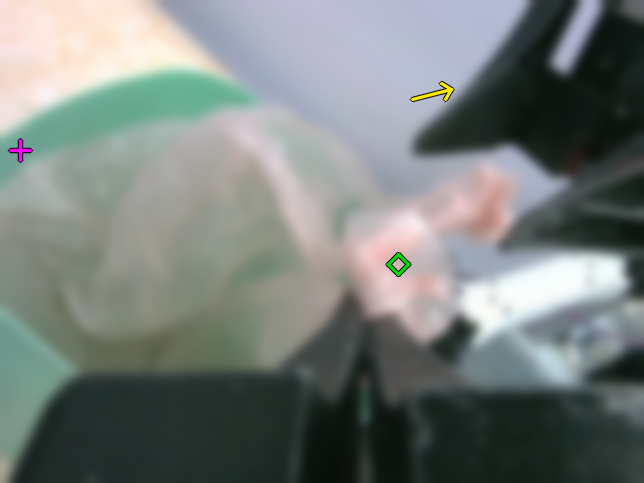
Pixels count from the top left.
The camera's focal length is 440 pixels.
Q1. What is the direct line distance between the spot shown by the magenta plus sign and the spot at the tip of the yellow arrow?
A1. Just about 61 cm.

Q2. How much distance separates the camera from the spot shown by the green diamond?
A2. About 13 cm.

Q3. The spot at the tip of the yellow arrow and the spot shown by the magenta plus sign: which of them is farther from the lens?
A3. Looks like the spot at the tip of the yellow arrow.

